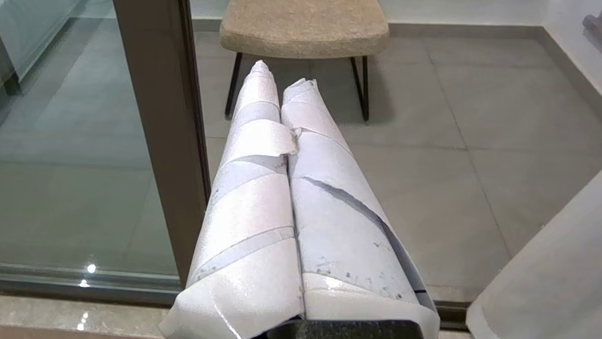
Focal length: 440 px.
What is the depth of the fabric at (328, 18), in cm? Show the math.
Physical size ≈ 63.4 cm
Edge pixels: (223, 18), (386, 19)
Size in the image = √((386 - 223)² + (19 - 18)²) = 163 px
Depth = focal length × physical size / size in the image = 440 × 63.4 / 163 = 171.1 cm
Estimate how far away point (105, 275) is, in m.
1.23
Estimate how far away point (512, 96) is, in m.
1.98
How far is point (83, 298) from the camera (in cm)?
124.9
